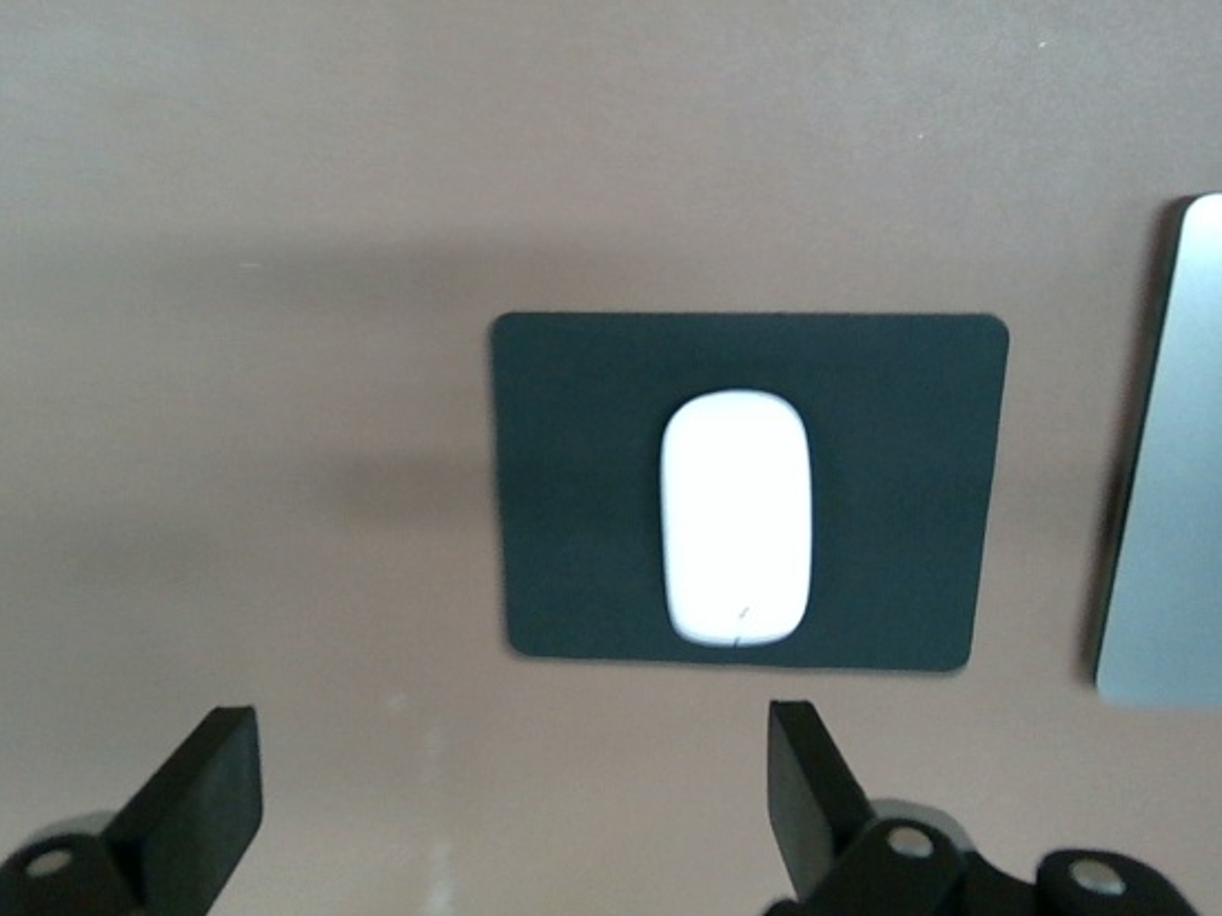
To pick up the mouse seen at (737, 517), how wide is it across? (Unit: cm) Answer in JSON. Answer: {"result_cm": 6.0}
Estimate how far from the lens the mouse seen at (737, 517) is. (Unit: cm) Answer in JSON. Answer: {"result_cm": 34.8}
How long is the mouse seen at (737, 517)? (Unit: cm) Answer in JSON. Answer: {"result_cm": 11.0}
